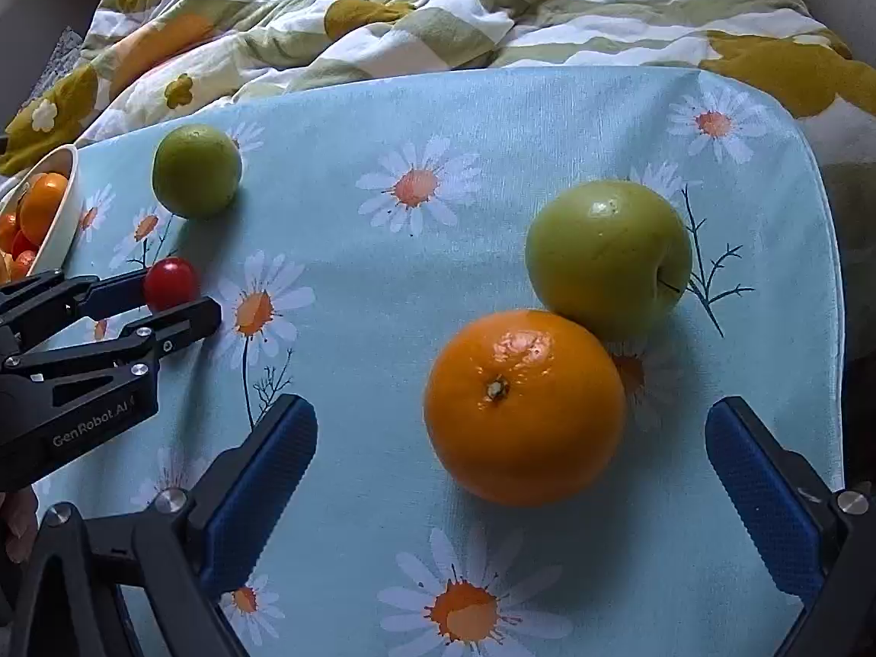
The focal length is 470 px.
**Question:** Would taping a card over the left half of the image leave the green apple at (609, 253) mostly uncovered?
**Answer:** Yes

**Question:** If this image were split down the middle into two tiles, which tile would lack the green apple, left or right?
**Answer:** Left

